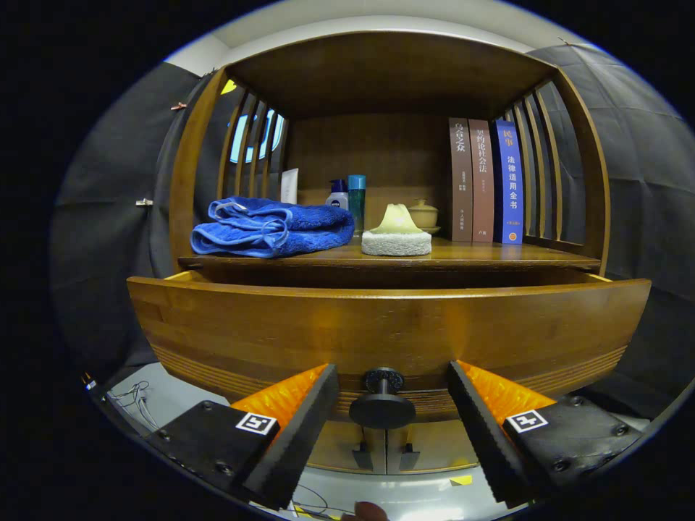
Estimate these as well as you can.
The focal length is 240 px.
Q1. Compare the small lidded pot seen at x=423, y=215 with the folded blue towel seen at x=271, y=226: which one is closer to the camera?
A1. folded blue towel

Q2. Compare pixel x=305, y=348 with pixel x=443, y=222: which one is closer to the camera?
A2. pixel x=305, y=348

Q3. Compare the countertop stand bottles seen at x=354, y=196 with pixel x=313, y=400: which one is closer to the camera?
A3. pixel x=313, y=400

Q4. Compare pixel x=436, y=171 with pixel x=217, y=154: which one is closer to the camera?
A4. pixel x=436, y=171

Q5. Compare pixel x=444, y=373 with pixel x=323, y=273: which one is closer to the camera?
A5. pixel x=444, y=373

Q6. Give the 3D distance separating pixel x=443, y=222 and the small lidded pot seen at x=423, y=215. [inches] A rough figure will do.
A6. 3

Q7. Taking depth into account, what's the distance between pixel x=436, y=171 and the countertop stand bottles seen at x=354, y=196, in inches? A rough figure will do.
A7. 8

